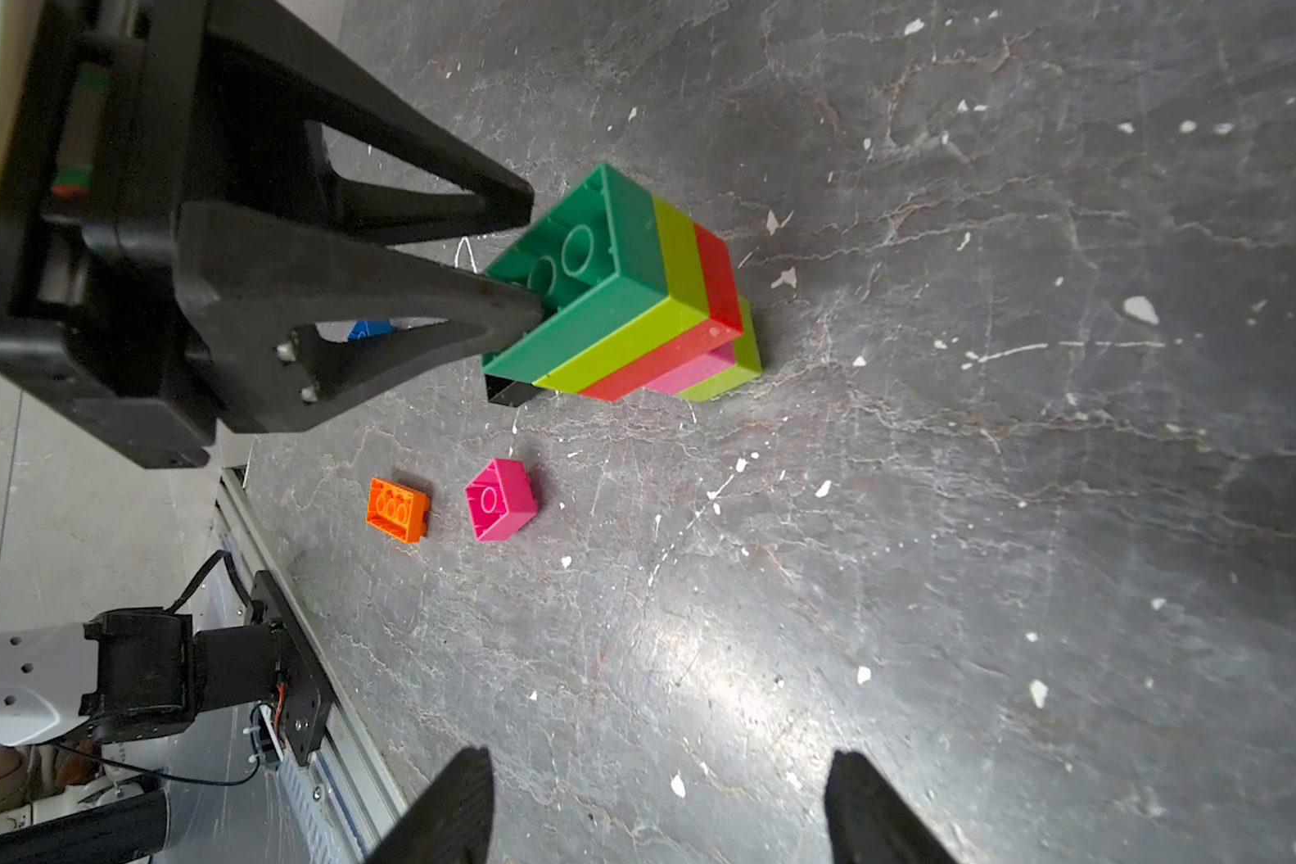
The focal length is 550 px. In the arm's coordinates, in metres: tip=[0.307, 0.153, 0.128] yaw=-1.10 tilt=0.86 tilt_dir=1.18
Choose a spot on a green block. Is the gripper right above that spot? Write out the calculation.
Green block: pixel (640, 309)
Going straight down, the gripper lands at: (882, 665)
Error right in the image ≈ -0.038 m
Error up in the image ≈ 0.100 m
Image right, in the arm's axes = (cos(yaw), sin(yaw)) = (cos(-1.10), sin(-1.10)) = (0.454, -0.891)
Image up, in the arm's axes = (-sin(yaw), cos(yaw)) = (0.891, 0.454)
Move = error right · image right + error up · image up = -0.038 · (0.454, -0.891) + 0.100 · (0.891, 0.454) = (0.072, 0.079) m
Goal = tip + move = (0.307, 0.153) + (0.072, 0.079) = (0.379, 0.232) m
Distance to move = √(0.072² + 0.079²) = 0.107 m
Lined up (within 0.02 m)? 0.107 ≥ 0.02, so no
